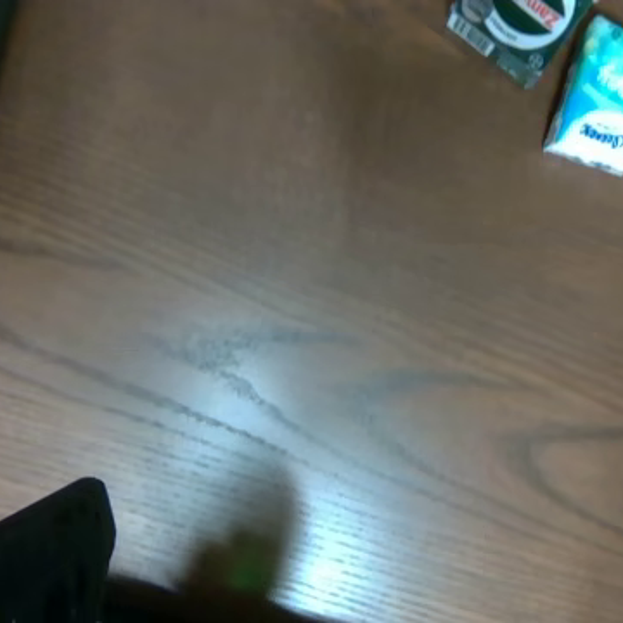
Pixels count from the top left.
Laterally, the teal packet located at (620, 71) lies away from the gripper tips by 5 in to the right.
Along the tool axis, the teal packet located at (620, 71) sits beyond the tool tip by 11 in.
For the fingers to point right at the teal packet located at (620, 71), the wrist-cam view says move up.
